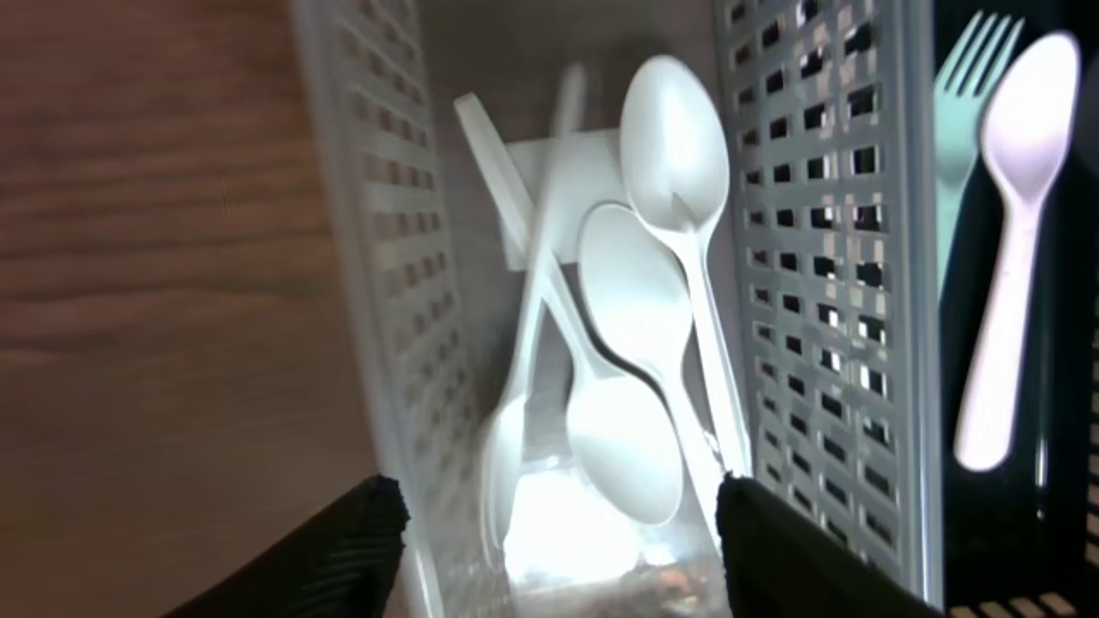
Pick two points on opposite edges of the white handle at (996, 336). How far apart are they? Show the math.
Physical size ≈ 1.6 cm
Opposite edges: (979, 334), (1021, 341)
Size in the image = √((1021 − 979)² + (341 − 334)²) = 43 px
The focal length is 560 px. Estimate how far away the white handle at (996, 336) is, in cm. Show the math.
Distance from the camera = focal length × physical size / size in the image = 560 × 1.6 / 43 = 20.8 cm
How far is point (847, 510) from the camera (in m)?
0.152
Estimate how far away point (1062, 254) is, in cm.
20.3
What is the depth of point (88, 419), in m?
0.209
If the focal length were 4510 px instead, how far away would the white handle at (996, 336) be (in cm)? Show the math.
Distance from the camera = focal length × physical size / size in the image = 4510 × 1.6 / 43 = 167.8 cm
